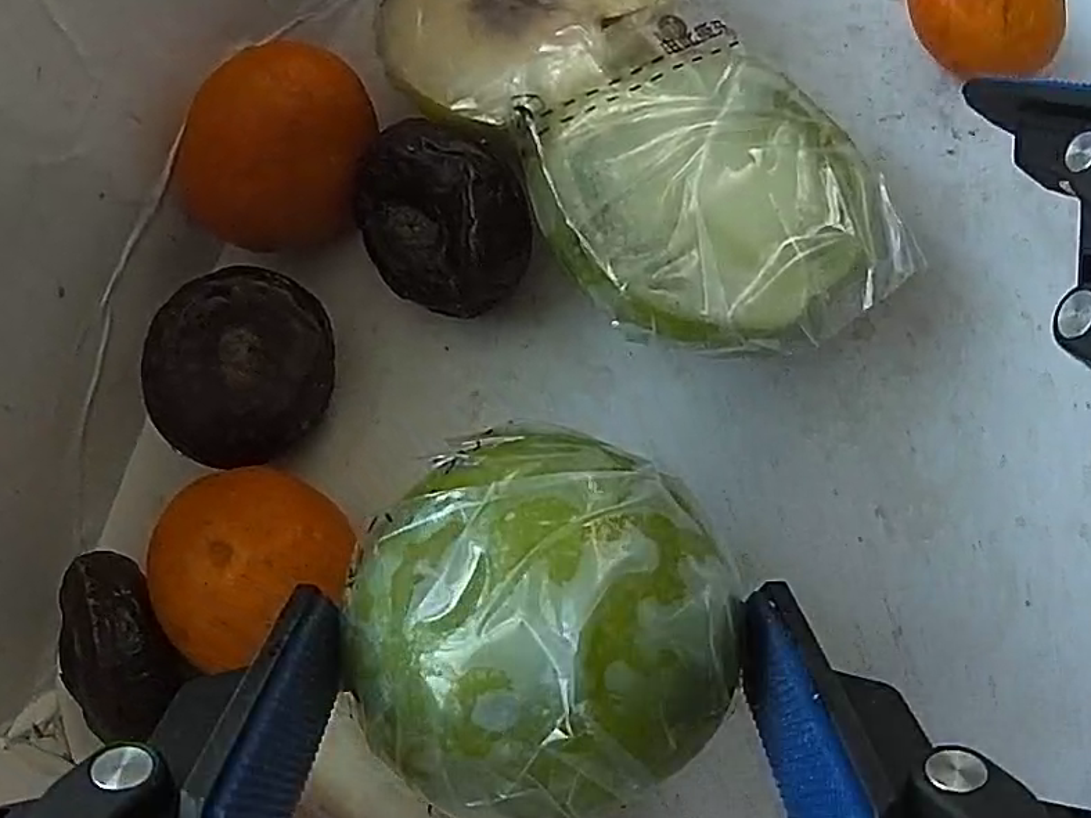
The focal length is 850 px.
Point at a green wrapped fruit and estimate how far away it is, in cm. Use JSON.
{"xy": [539, 631], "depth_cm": 9.4}
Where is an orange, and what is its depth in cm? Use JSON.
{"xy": [248, 569], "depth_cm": 13.8}
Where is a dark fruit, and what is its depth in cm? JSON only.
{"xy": [110, 645], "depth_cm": 14.1}
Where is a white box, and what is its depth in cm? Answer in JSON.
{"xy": [885, 444], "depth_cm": 16.0}
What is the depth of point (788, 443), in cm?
16.3
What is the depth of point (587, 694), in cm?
9.2
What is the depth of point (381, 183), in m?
0.162
